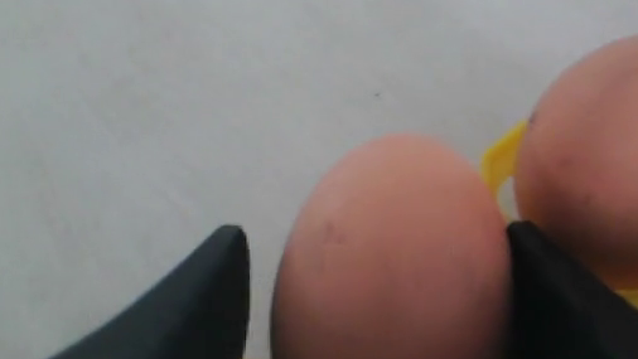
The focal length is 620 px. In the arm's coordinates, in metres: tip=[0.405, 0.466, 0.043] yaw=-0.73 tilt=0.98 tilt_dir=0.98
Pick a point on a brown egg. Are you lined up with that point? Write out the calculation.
Brown egg: pixel (390, 292)
Spot straight below the gripper: (378, 267)
Error right in the picture ≈ 0.006 m
Error up in the picture ≈ -0.013 m
Picture right, in the arm's axes = (cos(yaw), sin(yaw)) = (cos(-0.73), sin(-0.73)) = (0.745, -0.667)
Picture up, in the arm's axes = (-sin(yaw), cos(yaw)) = (0.667, 0.745)
Move = error right × picture right + error up × picture up = 0.006 × (0.745, -0.667) + (-0.013) × (0.667, 0.745) = (-0.004, -0.014) m
New position = tip + move = (0.405, 0.466) + (-0.004, -0.014) = (0.401, 0.452) m
Distance to move = √((-0.004)² + (-0.014)²) = 0.015 m
Lined up (within 0.02 m)? 0.015 < 0.02, so yes
